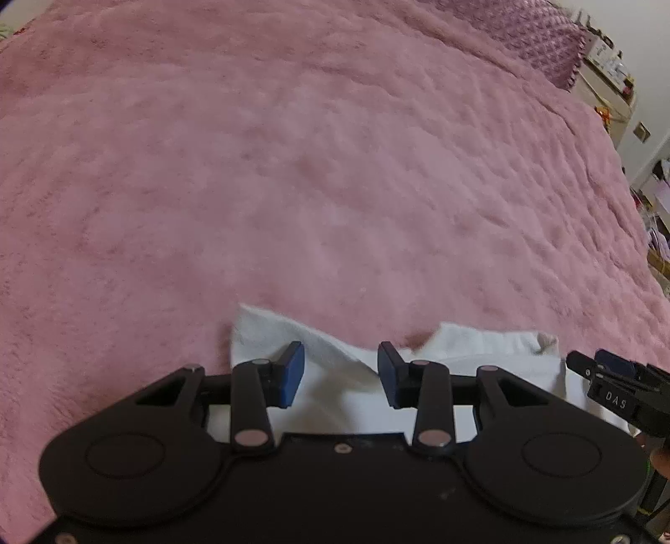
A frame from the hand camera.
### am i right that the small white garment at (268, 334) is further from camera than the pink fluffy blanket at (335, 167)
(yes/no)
No.

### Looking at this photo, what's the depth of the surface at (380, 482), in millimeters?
Roughly 49 millimeters.

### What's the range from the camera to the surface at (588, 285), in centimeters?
Maybe 37.9 centimeters.

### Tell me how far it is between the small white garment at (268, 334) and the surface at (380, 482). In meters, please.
It comes to 0.149 meters.

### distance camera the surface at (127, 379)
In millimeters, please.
Roughly 156 millimeters.

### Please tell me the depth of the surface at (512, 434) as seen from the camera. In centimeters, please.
5.6 centimeters or so.

